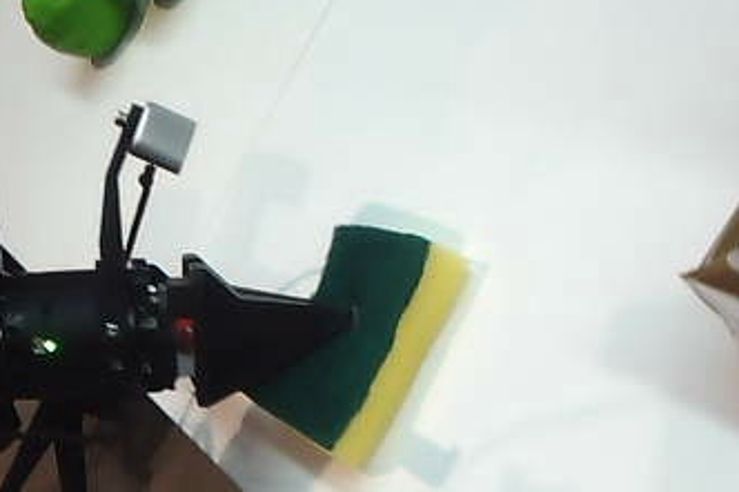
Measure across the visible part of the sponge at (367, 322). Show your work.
True span ≈ 10.5 cm
Edges: (309, 439), (412, 234)
Apparent span = √((412 − 309)² + (439 − 234)²) = 229 px
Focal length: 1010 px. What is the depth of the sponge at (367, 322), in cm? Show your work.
Distance = focal length × true span ÷ apparent span = 1010 × 10.5 ÷ 229 = 46.3 cm
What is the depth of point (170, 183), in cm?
67.3
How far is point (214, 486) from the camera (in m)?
1.832
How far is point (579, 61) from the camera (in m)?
0.438
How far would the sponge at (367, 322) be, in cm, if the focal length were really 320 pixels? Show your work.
Distance = focal length × true span ÷ apparent span = 320 × 10.5 ÷ 229 = 14.7 cm
